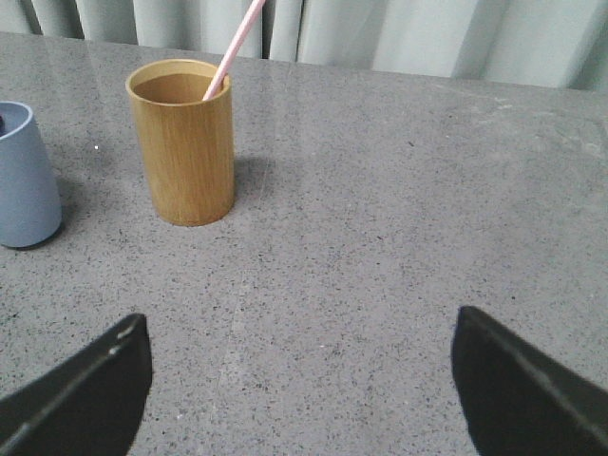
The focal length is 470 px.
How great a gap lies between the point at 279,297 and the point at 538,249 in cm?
25.4

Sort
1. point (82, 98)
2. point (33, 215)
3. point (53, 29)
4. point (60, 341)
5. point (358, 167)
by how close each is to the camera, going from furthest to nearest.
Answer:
point (53, 29) → point (82, 98) → point (358, 167) → point (33, 215) → point (60, 341)

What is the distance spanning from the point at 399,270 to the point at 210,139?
0.199 metres

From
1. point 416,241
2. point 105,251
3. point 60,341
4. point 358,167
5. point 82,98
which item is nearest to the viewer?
point 60,341

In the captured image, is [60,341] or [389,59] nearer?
[60,341]

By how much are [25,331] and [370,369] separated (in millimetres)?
256

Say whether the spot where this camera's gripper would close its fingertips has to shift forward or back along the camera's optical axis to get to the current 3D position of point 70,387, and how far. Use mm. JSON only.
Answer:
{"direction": "back", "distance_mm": 37}

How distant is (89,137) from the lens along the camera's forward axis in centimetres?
53.3

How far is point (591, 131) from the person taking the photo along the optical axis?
0.616 metres

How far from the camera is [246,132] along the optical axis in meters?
0.563

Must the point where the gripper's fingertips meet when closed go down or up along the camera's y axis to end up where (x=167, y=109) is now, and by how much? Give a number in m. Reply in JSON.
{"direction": "up", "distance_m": 0.112}

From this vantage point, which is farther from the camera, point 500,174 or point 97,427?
point 500,174

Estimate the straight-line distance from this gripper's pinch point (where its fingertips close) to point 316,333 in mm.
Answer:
255

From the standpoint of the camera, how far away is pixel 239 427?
308 mm

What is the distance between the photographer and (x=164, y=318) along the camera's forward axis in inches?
14.37

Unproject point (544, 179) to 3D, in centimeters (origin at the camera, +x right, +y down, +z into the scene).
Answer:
(27.6, -4.3, 53.4)

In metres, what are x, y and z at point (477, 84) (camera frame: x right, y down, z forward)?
(0.260, -0.196, 0.694)

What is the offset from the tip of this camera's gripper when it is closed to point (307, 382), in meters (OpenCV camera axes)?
(0.002, 0.086, 0.218)

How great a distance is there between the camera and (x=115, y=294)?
14.92 inches

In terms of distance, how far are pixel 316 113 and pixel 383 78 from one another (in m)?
0.147

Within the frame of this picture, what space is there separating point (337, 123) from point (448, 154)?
0.461 ft

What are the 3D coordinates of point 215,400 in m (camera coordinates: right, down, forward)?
(-0.058, 0.125, 0.321)

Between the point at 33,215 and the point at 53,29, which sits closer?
the point at 33,215

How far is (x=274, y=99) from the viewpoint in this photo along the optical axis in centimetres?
62.5

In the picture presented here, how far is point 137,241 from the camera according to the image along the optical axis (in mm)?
421

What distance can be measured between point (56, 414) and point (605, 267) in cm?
48.5

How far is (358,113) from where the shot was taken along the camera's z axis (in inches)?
24.17
